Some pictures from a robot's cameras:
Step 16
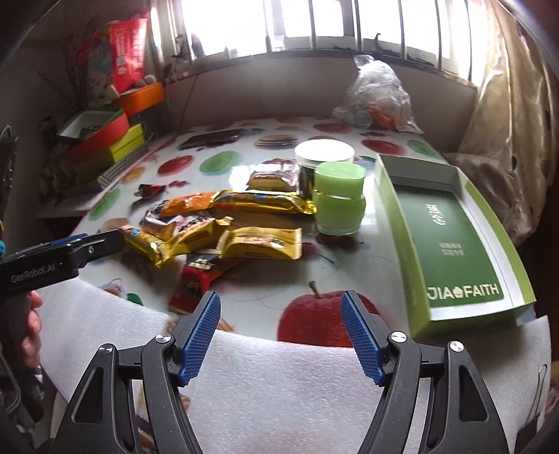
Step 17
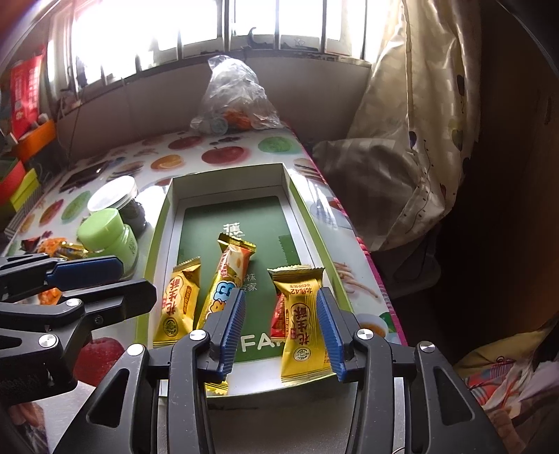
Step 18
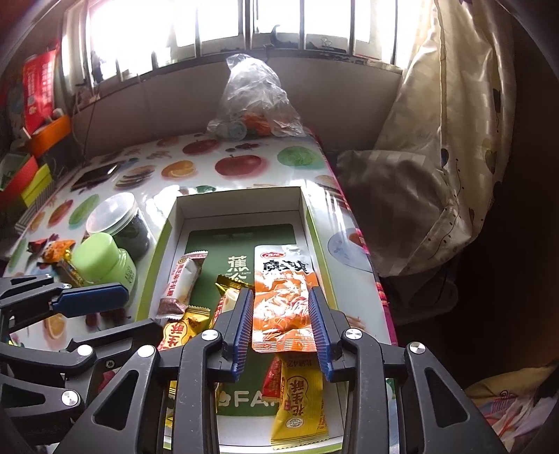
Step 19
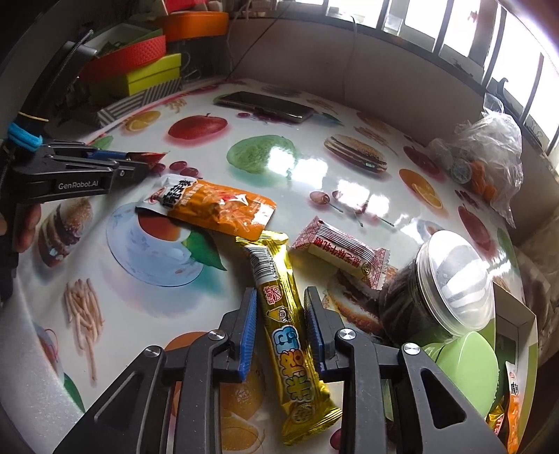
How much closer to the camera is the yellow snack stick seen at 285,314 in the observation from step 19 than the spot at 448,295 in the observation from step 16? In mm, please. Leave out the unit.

40

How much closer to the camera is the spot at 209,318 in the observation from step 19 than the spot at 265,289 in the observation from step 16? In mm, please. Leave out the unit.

61

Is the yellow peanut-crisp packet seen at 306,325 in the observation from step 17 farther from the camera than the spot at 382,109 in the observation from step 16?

No.

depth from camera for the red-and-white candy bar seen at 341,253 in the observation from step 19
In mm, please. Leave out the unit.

145

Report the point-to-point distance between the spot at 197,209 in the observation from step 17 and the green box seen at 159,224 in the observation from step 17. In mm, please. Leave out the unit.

67

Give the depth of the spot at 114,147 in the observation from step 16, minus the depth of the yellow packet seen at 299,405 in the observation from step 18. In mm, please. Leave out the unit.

320

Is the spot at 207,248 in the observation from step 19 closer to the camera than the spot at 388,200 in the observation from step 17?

Yes.

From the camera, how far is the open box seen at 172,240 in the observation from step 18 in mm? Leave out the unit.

211

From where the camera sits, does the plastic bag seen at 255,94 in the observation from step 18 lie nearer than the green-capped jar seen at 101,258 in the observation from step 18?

No.

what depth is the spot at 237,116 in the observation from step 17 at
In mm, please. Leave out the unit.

447

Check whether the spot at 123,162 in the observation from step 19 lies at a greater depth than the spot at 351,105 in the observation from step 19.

No.

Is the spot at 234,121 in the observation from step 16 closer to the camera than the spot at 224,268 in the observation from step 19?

No.

